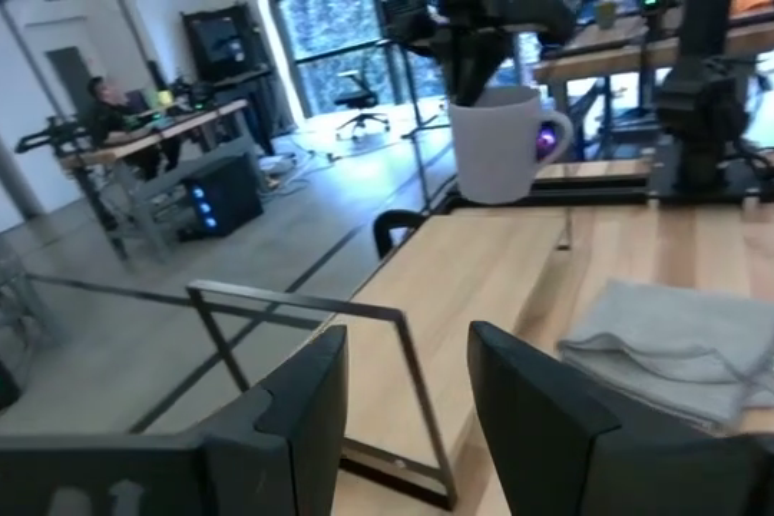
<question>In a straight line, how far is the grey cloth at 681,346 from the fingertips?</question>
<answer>40.0 cm.</answer>
